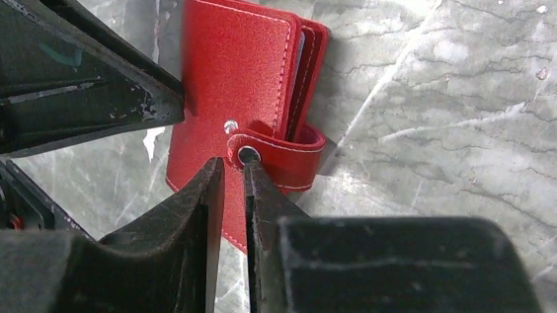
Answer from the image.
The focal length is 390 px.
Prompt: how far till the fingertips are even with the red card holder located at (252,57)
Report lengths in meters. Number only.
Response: 0.031

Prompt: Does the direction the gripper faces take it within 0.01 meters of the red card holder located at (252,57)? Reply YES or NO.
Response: NO

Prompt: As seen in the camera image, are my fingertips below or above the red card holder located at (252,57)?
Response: below

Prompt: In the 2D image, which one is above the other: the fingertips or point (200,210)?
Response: the fingertips

